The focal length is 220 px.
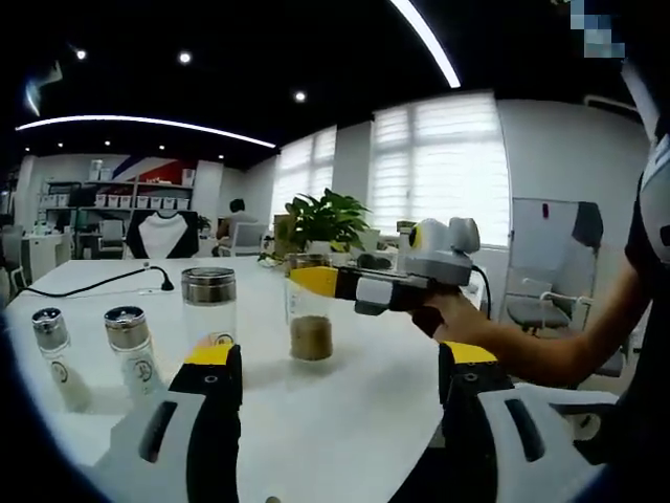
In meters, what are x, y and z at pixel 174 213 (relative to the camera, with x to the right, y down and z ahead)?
(-0.955, -0.208, 0.975)

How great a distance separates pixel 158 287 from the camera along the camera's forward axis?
42.4cm

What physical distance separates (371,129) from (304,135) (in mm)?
1519

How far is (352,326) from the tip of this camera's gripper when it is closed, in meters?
0.28

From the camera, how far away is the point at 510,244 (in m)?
1.46

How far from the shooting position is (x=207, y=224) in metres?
2.81

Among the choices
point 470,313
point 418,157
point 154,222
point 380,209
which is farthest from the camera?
point 380,209

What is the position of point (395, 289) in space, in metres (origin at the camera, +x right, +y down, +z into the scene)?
(0.047, 0.035, 0.187)

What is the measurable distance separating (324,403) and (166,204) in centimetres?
509.5

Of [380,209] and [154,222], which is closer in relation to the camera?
[154,222]

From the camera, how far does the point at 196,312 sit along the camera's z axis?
154 mm

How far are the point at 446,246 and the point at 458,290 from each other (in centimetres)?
5.2

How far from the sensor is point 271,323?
364 millimetres

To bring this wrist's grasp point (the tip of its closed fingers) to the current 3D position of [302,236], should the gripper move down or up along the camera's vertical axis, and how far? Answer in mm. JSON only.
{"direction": "up", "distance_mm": 108}

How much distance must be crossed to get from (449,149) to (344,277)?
246.6 cm

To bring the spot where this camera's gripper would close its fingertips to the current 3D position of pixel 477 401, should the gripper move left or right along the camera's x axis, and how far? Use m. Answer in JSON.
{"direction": "right", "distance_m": 0.050}

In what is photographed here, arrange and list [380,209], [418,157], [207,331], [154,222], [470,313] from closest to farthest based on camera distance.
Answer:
1. [207,331]
2. [470,313]
3. [154,222]
4. [418,157]
5. [380,209]

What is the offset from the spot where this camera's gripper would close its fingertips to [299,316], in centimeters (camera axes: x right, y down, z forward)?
(-4.2, 2.0, 9.8)

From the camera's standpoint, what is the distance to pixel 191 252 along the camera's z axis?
972 mm

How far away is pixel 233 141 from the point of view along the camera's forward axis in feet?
13.45

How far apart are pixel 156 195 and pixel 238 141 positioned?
2207 mm

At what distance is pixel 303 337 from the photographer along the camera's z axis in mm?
221

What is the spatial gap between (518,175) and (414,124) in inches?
54.86

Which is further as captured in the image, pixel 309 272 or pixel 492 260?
pixel 492 260

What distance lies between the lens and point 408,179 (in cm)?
238.7

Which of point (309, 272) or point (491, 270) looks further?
point (491, 270)

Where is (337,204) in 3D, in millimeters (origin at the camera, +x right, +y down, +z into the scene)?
(-19, -196, 945)
